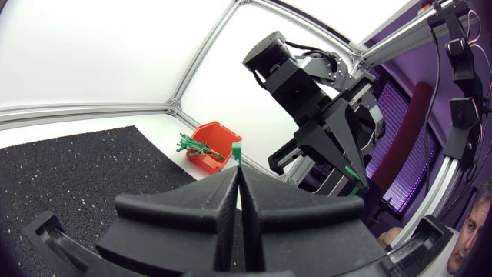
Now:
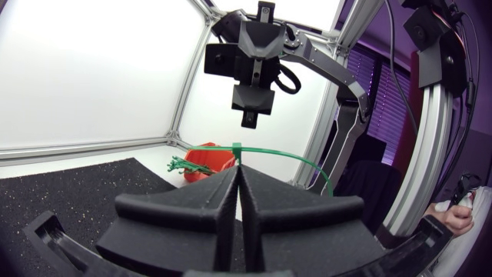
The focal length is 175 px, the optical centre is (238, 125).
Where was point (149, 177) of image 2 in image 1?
[151, 152]
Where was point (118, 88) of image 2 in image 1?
[131, 46]
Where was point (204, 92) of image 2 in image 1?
[216, 67]
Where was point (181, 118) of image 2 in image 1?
[185, 89]
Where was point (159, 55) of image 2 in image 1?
[181, 18]
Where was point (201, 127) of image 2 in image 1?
[205, 102]
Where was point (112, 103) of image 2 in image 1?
[120, 62]
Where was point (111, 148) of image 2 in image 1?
[110, 112]
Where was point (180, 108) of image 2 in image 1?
[187, 78]
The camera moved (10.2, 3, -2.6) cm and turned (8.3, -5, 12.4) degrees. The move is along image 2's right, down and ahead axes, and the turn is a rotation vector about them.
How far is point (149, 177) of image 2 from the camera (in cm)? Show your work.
Match in image 1: (151, 152)
Lens distortion: too large to triangulate
Estimated depth ≈ 49.9 cm
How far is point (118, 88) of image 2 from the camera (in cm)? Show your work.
Match in image 1: (131, 46)
Lens distortion: too large to triangulate
Estimated depth ≈ 54.2 cm
